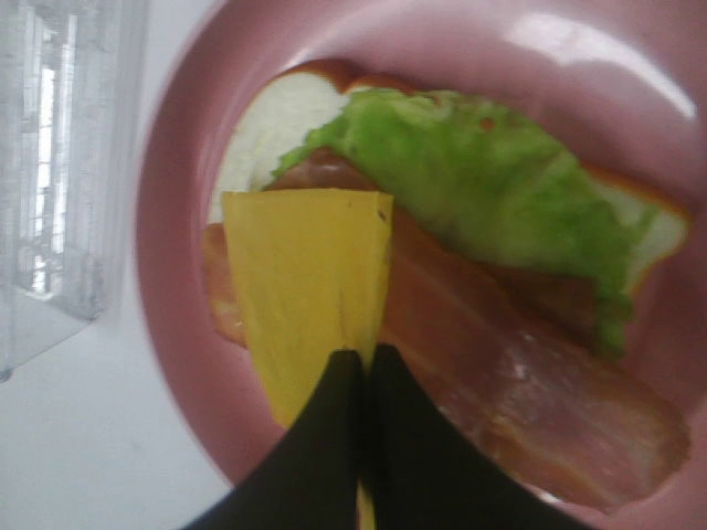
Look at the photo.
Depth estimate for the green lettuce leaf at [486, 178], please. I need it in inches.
5.5
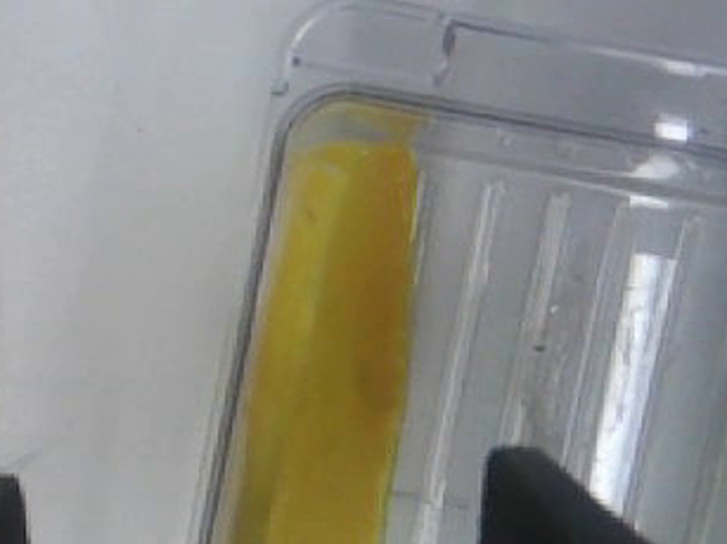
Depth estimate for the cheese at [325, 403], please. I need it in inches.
6.9
